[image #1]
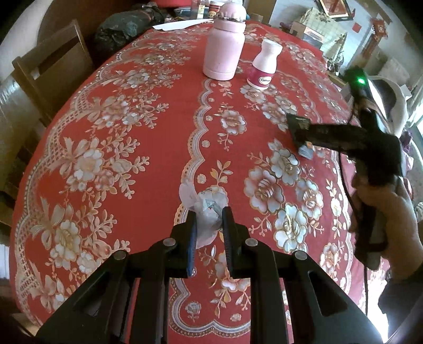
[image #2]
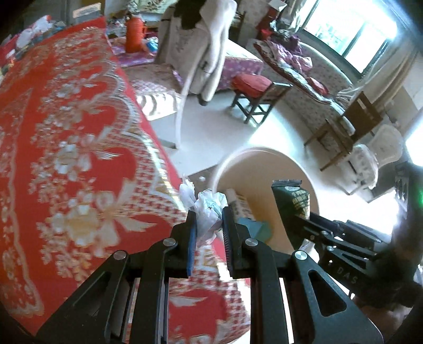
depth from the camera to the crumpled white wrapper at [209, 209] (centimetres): 11.4
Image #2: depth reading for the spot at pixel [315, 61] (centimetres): 169.9
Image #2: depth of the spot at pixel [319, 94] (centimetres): 157.2
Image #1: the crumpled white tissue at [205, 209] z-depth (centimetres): 11.8
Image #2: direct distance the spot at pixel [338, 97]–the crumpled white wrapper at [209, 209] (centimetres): 253.9
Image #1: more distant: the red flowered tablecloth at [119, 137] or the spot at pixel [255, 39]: spot at pixel [255, 39]
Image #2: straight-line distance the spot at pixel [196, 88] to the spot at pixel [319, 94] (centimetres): 181.2
